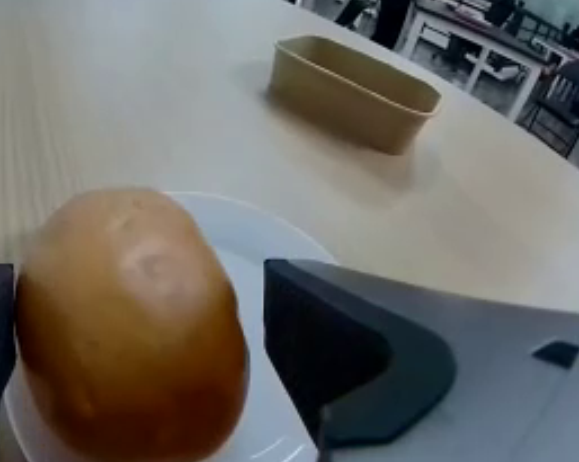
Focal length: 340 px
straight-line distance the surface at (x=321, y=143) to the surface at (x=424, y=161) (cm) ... 10.4
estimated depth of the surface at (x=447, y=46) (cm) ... 439.4
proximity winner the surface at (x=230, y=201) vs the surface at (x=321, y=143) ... surface at (x=230, y=201)
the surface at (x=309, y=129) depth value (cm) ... 29.4
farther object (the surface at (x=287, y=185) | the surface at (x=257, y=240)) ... surface at (x=287, y=185)
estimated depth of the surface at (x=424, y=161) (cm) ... 32.3
